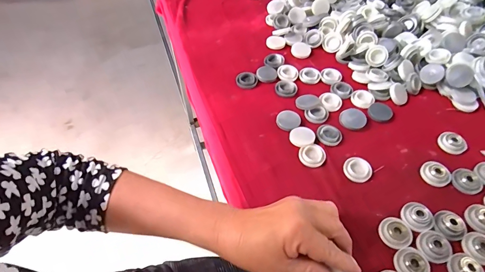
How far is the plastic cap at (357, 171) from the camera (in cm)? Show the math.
Opposite edges: (343, 170), (372, 170)
Physical size ~ 3.8 cm
Size in pixels = 372 - 343 = 29 px
Focal length ~ 300 px
Distance = focal length * physical size / size in pixels = 300 * 3.8 / 29 = 39.3 cm
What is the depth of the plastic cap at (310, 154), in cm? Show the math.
Opposite edges: (298, 156), (326, 156)
Physical size ~ 3.7 cm
Size in pixels = 326 - 298 = 28 px
Distance = focal length * physical size / size in pixels = 300 * 3.7 / 28 = 39.6 cm
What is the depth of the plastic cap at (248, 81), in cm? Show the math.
Opposite edges: (235, 80), (257, 80)
Physical size ~ 3.6 cm
Size in pixels = 257 - 235 = 22 px
Distance = focal length * physical size / size in pixels = 300 * 3.6 / 22 = 49.1 cm
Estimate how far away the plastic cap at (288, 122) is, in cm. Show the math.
Opposite edges: (275, 120), (301, 120)
Physical size ~ 3.7 cm
Size in pixels = 301 - 275 = 26 px
Distance = focal length * physical size / size in pixels = 300 * 3.7 / 26 = 42.7 cm
